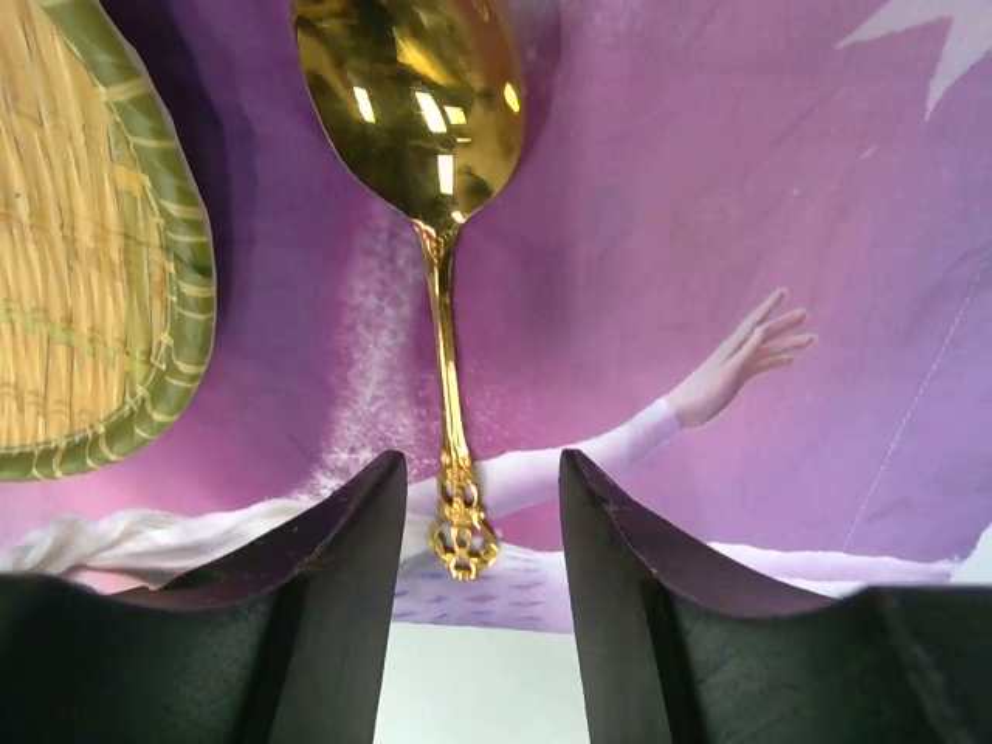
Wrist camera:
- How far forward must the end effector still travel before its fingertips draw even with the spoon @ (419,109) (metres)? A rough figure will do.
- 0.03 metres
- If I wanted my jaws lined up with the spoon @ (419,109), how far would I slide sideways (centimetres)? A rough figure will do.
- left: 1 centimetre
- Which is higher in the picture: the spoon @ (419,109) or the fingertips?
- the spoon @ (419,109)
